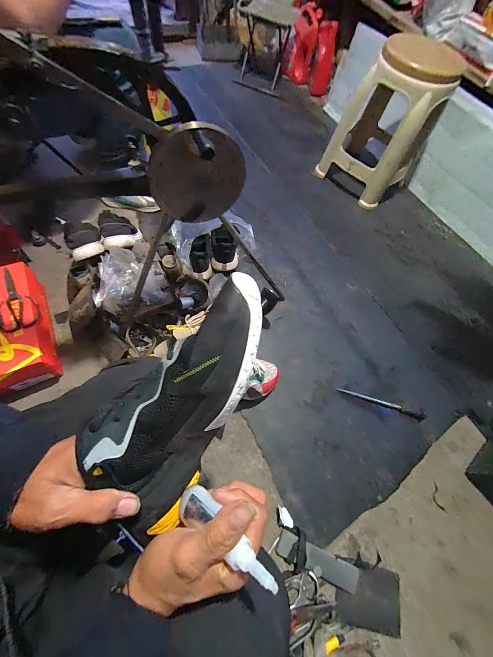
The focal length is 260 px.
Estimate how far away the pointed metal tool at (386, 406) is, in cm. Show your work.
Edges: (338, 388), (424, 419)
Physical size across the line of sight ≈ 26.7 cm
Size in the image = √((424 − 338)² + (419 − 388)²) = 91 px
Distance = focal length × physical size ÷ size in the image = 260 × 26.7 ÷ 91 = 76.3 cm
